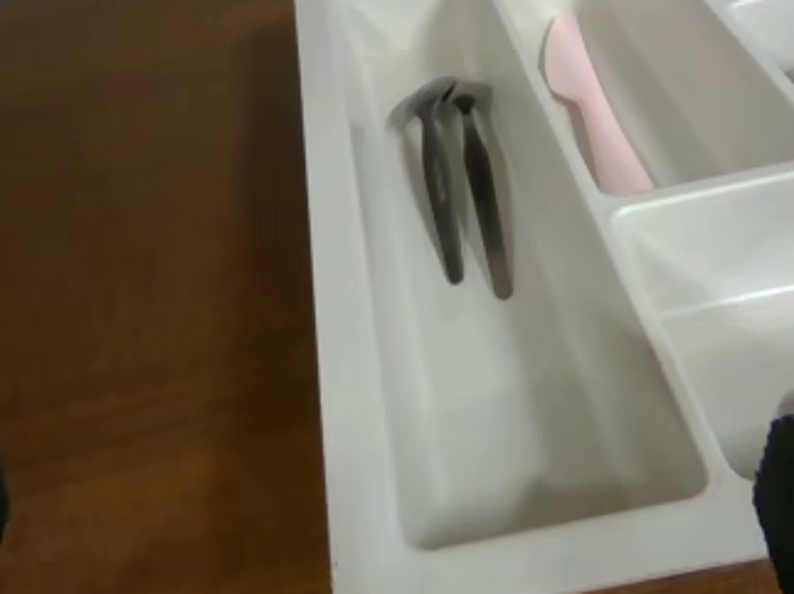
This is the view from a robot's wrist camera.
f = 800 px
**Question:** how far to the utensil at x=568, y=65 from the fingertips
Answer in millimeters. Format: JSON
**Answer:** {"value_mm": 319}

